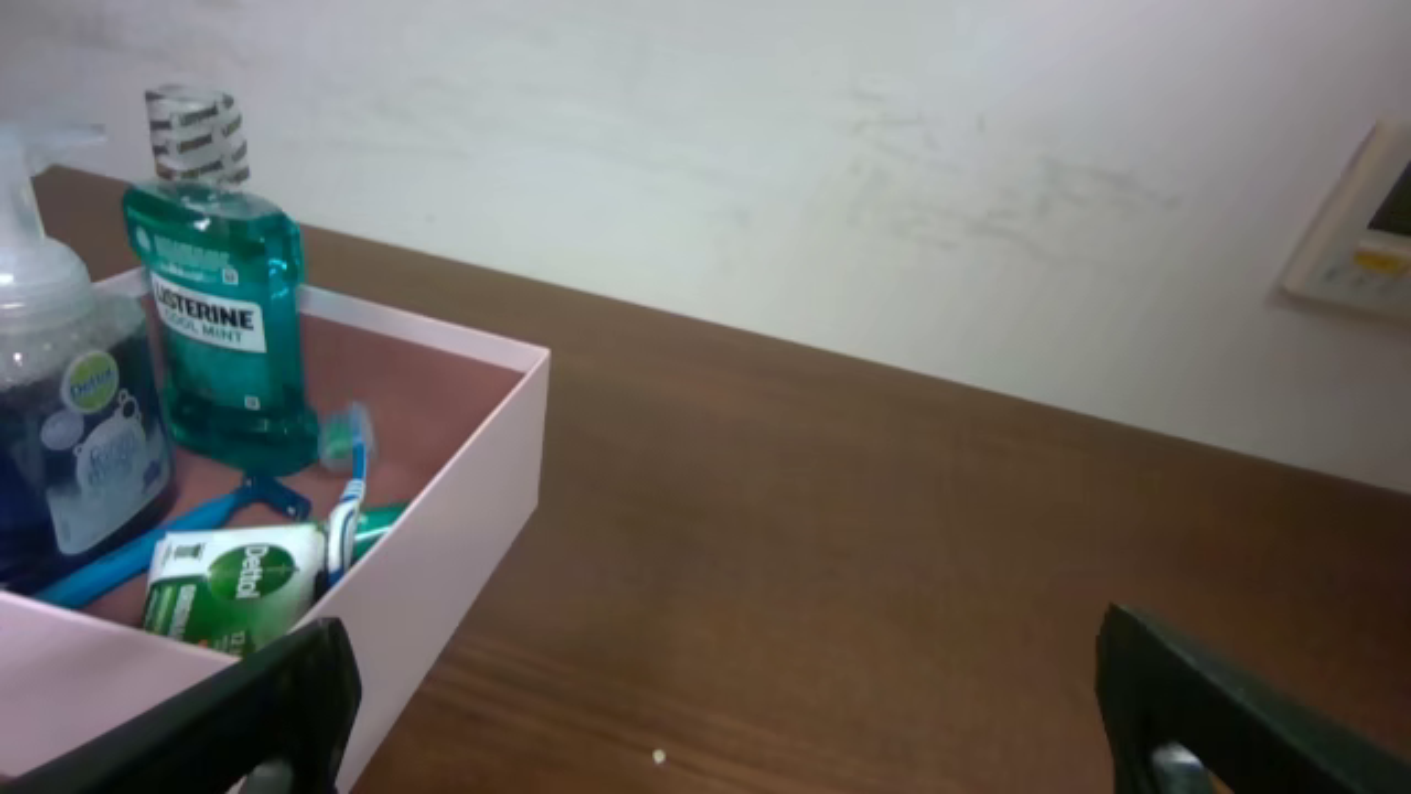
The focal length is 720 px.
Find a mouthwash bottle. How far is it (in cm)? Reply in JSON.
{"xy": [212, 239], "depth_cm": 29.1}
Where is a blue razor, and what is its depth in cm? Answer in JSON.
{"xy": [76, 592], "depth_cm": 27.0}
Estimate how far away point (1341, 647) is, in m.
0.404
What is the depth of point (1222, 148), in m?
0.503
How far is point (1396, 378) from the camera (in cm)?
55.5
